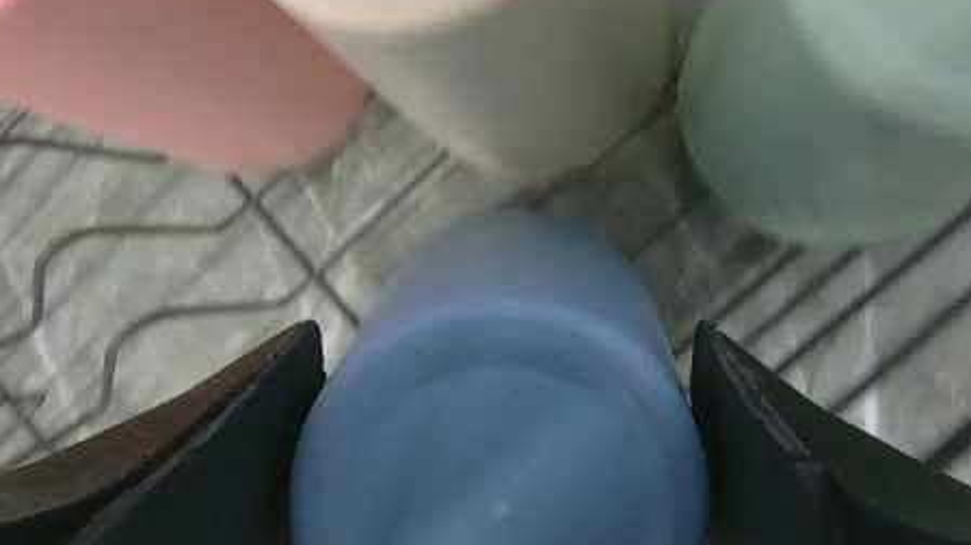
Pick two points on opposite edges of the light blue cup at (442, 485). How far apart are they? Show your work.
True span ≈ 5.7 cm
Opposite edges: (292, 534), (687, 407)
Span in pixels = sqrt((687 - 292)^2 + (534 - 407)^2) = 415 px
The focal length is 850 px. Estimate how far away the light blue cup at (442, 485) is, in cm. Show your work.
Depth = focal length * true span / span in pixels = 850 * 5.7 / 415 = 11.7 cm
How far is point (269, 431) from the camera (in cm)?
11.7
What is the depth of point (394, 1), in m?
0.125
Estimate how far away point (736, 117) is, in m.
0.177
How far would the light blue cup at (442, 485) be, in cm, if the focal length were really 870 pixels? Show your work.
Depth = focal length * true span / span in pixels = 870 * 5.7 / 415 = 11.9 cm
